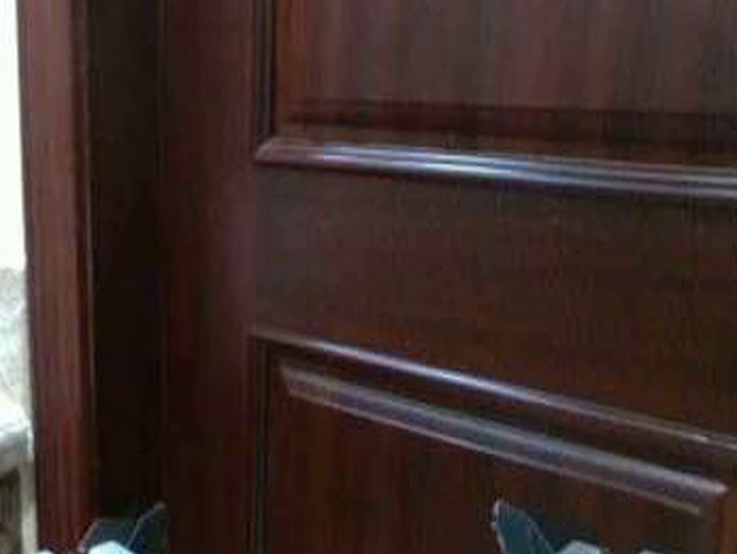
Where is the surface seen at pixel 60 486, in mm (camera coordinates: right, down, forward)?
(-311, 158, 665)

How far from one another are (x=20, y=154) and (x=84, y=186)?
0.071m

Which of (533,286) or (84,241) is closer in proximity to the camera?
(533,286)

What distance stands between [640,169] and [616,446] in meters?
0.156

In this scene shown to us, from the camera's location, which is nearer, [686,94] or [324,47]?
[686,94]

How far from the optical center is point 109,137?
0.644 meters

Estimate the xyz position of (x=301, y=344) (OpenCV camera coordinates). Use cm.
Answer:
(-6.7, 4.7, 65.8)

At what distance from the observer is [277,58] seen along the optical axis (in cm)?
63.7

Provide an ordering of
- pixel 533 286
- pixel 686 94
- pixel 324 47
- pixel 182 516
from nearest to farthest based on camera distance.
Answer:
pixel 686 94 → pixel 533 286 → pixel 324 47 → pixel 182 516

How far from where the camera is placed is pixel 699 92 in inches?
19.74

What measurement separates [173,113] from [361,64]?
21.1 centimetres

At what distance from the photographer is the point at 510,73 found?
0.553m

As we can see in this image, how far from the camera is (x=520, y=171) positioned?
1.826 feet

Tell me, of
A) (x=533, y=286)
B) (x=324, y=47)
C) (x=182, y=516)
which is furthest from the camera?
(x=182, y=516)

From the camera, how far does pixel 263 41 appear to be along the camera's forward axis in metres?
0.642

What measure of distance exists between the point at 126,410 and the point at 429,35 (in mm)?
409

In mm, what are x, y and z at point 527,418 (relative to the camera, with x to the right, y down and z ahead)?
(124, 85, 573)

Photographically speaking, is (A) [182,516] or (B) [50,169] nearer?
(B) [50,169]

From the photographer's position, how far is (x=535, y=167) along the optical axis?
55.2 cm

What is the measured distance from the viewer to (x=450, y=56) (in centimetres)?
57.2

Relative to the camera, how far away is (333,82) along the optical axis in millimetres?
617

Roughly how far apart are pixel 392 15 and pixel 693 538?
1.243ft

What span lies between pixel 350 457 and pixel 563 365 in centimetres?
20.4
